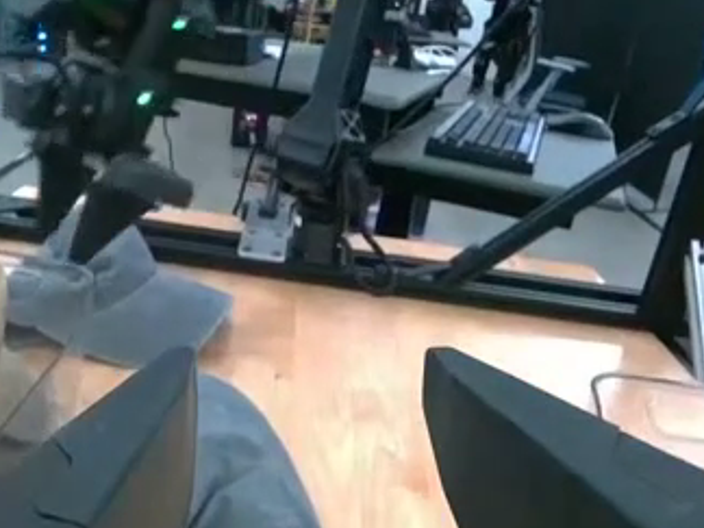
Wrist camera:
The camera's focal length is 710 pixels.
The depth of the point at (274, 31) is 127.2 centimetres.
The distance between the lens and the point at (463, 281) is 78.7 centimetres.
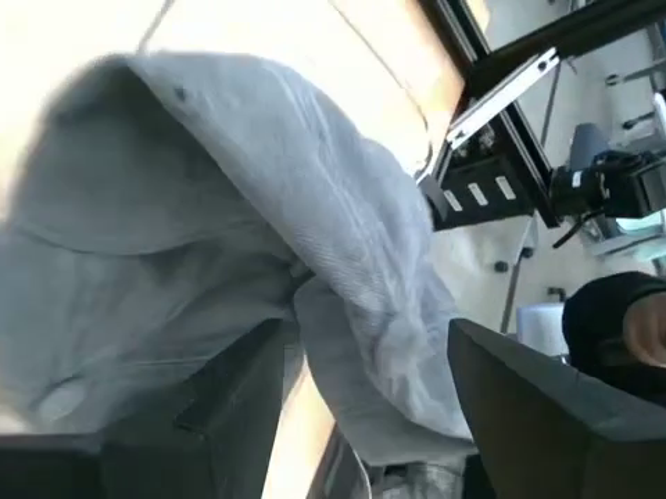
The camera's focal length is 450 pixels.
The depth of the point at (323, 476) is 32.0 centimetres.
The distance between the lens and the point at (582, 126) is 213.5 centimetres.
